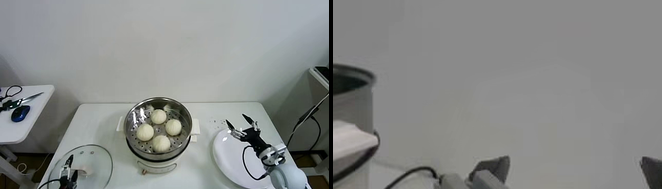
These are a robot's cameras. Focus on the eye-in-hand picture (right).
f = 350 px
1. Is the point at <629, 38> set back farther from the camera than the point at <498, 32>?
No
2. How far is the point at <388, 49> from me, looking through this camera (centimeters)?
~67.9 cm
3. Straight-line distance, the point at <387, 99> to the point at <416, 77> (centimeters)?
~8.5 cm
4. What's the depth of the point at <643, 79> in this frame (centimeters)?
~46.2 cm
